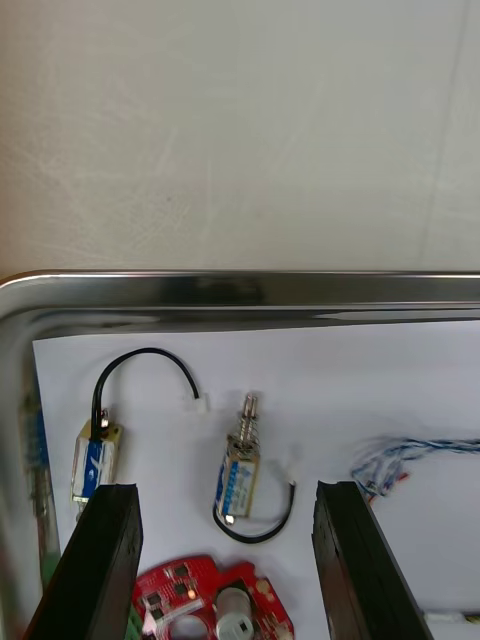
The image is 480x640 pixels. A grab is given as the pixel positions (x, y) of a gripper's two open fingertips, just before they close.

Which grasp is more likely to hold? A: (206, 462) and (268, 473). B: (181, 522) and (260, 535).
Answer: A

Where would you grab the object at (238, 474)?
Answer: [[195, 467], [277, 478]]

